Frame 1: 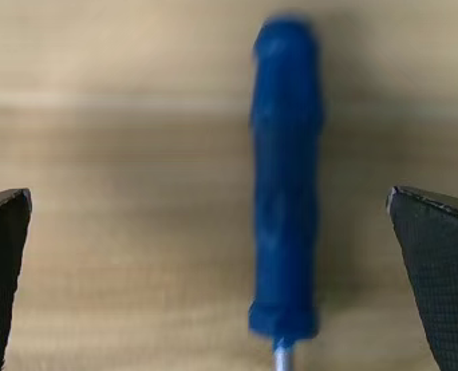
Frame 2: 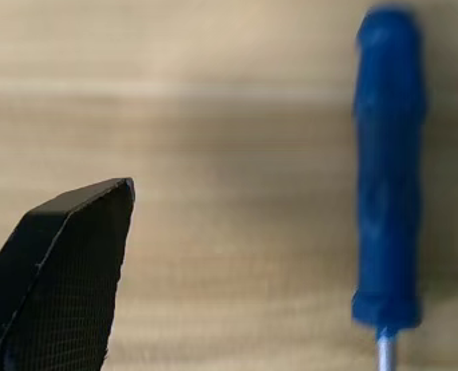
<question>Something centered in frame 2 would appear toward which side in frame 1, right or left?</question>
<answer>Left.</answer>
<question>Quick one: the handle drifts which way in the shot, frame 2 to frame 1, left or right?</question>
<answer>Left.</answer>
